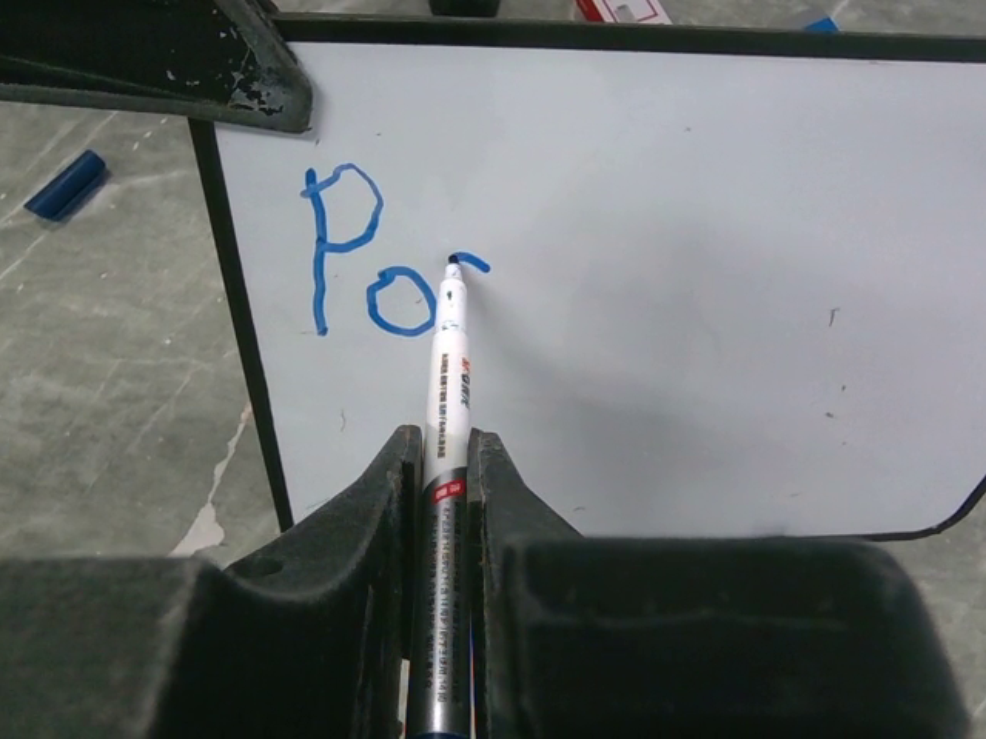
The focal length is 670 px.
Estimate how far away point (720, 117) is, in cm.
17.4
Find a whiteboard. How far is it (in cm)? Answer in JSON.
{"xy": [794, 300], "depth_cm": 21.4}
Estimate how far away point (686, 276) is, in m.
0.206
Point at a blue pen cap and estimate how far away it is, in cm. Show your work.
Position in the image: (82, 177)
Edge pixels: (39, 216), (103, 160)
Size in the image = √((103 − 39)² + (216 − 160)²) = 85 px
Physical size ≈ 4.1 cm
Distance = focal length × physical size / size in the image = 670 × 4.1 / 85 = 32.3 cm
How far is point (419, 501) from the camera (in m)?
0.133
